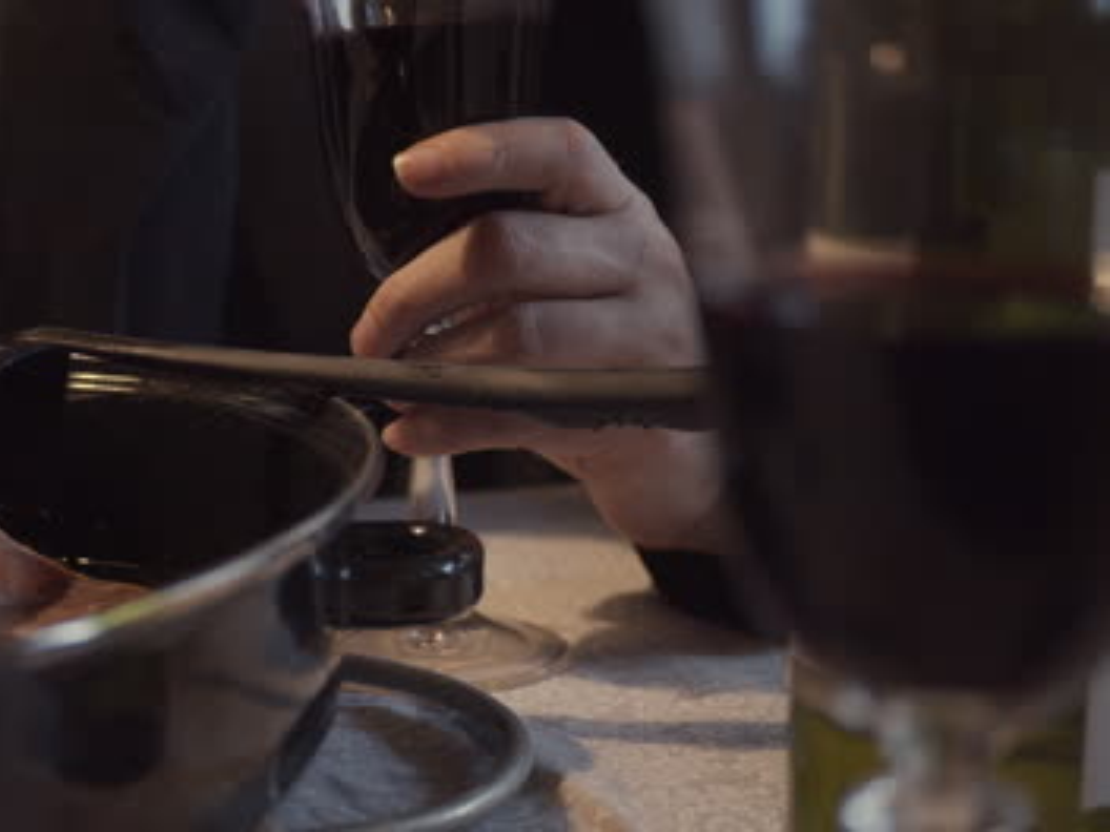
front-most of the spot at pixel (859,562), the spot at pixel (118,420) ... the spot at pixel (859,562)
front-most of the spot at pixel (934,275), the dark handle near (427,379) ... the spot at pixel (934,275)
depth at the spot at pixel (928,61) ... 20.2 inches
